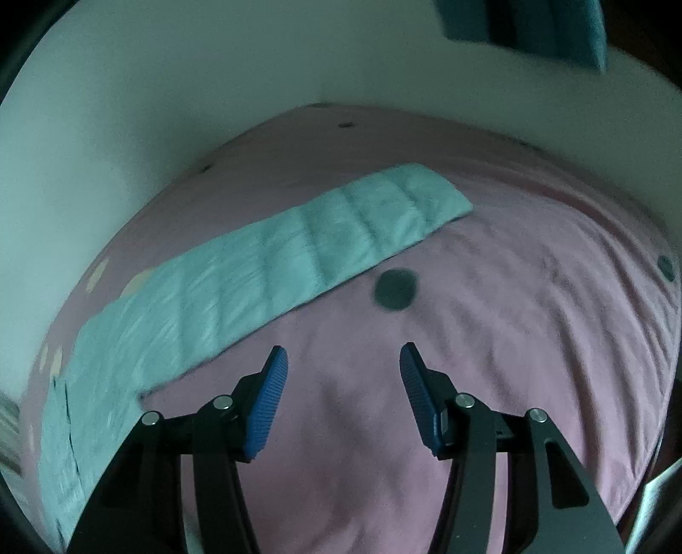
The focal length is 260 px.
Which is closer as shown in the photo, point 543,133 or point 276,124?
point 543,133

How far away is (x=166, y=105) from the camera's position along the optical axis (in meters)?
0.442

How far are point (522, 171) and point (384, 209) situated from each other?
22.6cm

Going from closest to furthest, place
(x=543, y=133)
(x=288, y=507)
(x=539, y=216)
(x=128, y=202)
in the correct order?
(x=288, y=507) → (x=539, y=216) → (x=543, y=133) → (x=128, y=202)

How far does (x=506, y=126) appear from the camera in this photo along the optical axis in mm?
346

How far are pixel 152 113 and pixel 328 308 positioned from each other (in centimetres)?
70.5

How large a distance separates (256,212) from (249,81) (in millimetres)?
548

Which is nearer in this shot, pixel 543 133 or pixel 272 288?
pixel 272 288

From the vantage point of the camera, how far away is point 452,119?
1.404ft

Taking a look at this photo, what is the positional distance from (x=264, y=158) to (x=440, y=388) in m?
0.489

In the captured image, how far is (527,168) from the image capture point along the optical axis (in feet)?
0.903

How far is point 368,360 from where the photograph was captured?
167 millimetres

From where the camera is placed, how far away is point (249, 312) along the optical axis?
206 millimetres

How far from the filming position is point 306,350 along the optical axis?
183 millimetres

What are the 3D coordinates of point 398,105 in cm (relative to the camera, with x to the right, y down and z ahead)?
(13.0, -42.5, 50.5)

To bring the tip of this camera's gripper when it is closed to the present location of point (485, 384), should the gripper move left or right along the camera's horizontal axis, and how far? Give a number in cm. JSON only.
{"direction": "right", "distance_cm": 8.1}

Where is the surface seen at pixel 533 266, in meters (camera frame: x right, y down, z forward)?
(0.154, -0.015, 0.172)

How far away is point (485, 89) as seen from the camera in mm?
320

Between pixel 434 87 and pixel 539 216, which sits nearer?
pixel 539 216

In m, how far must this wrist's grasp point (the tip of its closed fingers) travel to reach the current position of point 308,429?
0.061

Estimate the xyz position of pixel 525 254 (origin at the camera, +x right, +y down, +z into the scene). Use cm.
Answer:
(15.4, -2.6, 18.2)

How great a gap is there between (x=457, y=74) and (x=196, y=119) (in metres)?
0.643

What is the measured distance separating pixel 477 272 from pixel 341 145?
1.066ft

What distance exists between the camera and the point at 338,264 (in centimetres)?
21.7

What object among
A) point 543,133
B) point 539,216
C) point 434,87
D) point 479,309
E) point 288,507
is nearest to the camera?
point 288,507

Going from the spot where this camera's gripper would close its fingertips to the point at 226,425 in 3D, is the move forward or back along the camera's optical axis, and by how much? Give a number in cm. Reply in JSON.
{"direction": "back", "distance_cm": 6.3}

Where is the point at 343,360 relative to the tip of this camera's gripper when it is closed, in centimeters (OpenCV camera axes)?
(-0.1, 1.4, 4.2)
